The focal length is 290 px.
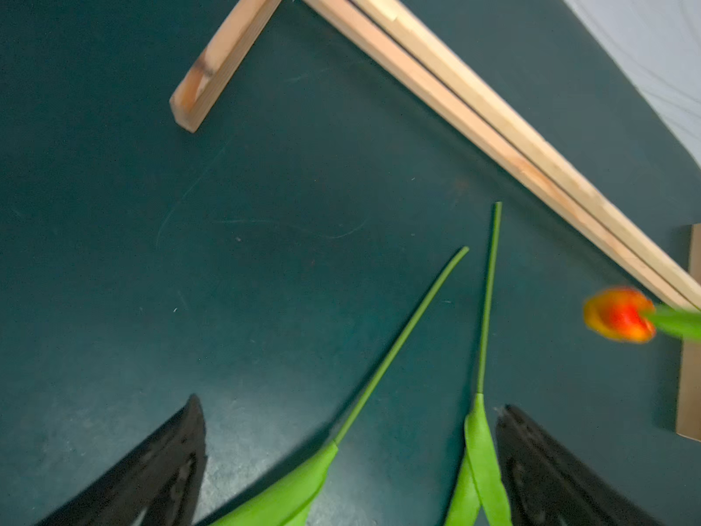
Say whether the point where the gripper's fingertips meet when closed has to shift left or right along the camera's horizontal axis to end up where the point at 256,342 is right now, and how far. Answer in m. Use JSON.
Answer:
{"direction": "left", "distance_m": 0.061}

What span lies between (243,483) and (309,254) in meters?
0.14

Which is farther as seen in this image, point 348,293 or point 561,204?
point 561,204

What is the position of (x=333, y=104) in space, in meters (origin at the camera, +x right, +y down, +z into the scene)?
(-0.013, -0.113, 0.221)

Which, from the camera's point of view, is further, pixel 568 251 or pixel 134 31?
pixel 568 251

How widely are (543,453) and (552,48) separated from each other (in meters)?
0.42

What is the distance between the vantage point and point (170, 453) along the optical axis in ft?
0.25

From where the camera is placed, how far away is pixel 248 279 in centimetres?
19.1

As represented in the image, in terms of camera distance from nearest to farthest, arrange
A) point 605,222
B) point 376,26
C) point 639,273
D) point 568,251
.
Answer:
1. point 376,26
2. point 605,222
3. point 568,251
4. point 639,273

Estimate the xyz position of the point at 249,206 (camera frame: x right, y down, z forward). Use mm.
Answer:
(-67, -35, 194)

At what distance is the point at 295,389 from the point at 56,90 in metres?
0.21

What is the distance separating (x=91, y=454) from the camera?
157mm

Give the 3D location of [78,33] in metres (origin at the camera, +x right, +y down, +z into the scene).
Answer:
(-0.155, -0.123, 0.165)

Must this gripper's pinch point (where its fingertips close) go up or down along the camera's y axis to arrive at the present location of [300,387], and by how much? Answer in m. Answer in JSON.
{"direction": "down", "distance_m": 0.029}

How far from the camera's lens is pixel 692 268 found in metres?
0.40

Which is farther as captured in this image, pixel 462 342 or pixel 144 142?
pixel 462 342

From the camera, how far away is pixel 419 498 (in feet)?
0.73

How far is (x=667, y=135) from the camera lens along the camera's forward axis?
1.343 feet

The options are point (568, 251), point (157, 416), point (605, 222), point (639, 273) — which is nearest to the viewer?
point (157, 416)

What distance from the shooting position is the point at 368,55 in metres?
0.23

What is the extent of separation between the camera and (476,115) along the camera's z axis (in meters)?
0.25

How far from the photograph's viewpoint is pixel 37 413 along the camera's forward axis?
15.0 centimetres

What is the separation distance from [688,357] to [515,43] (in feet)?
1.36

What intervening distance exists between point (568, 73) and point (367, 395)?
1.318ft

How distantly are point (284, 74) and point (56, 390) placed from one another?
22.2 centimetres

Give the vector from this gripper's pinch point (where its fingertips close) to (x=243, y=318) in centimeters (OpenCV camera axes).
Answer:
(-6.9, -1.5, 9.1)

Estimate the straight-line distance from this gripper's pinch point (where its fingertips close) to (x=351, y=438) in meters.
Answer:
0.13
